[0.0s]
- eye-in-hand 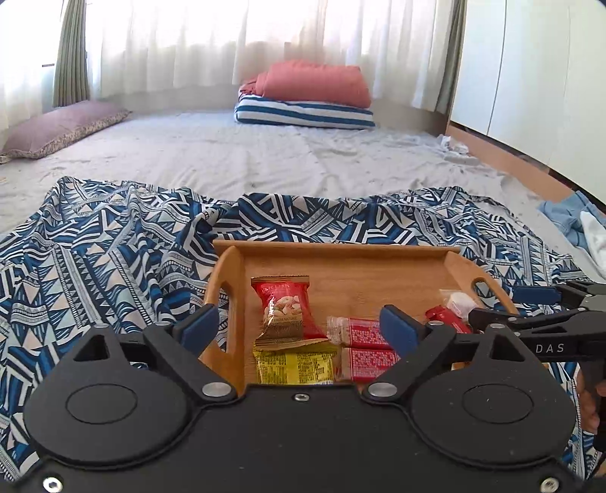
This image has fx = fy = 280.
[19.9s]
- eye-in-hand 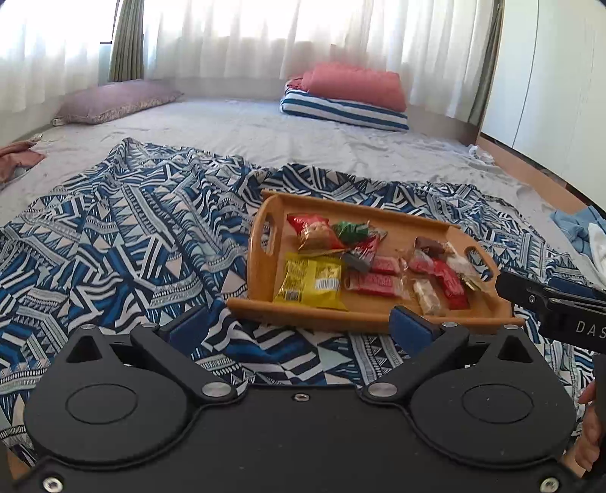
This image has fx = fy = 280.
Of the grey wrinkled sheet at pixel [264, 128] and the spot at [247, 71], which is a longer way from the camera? the spot at [247, 71]
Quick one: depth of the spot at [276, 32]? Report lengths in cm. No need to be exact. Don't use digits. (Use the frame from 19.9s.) one hundred thirty-one centimetres
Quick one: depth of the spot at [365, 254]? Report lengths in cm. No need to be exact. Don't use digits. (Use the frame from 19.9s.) thirty-six centimetres
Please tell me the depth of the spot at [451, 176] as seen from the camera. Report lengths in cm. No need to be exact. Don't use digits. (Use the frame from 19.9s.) eighty-four centimetres
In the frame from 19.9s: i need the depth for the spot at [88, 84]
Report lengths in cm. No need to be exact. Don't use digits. one hundred one centimetres
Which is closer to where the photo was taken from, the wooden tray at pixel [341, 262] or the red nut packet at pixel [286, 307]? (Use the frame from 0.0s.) the red nut packet
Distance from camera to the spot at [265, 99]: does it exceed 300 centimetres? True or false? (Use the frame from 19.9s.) false
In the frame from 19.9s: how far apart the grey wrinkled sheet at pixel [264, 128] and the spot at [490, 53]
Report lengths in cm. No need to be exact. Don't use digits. one hundred sixty-four centimetres
